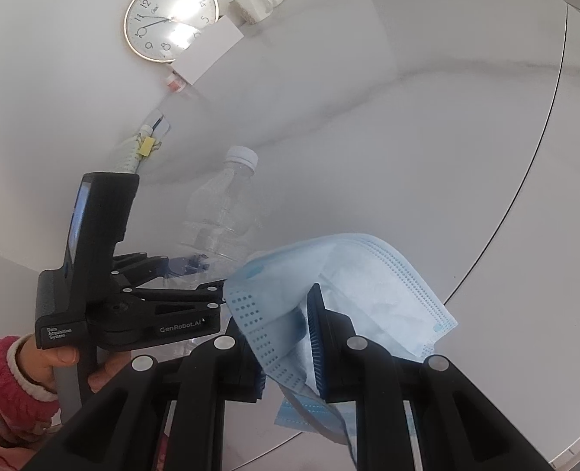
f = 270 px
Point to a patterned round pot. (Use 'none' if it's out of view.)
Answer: none
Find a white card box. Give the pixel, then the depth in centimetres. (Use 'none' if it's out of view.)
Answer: <211, 50>, 54 centimetres
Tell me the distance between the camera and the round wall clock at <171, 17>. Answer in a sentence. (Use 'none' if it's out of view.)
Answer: The distance from the camera to the round wall clock at <171, 17> comes out to 48 centimetres.
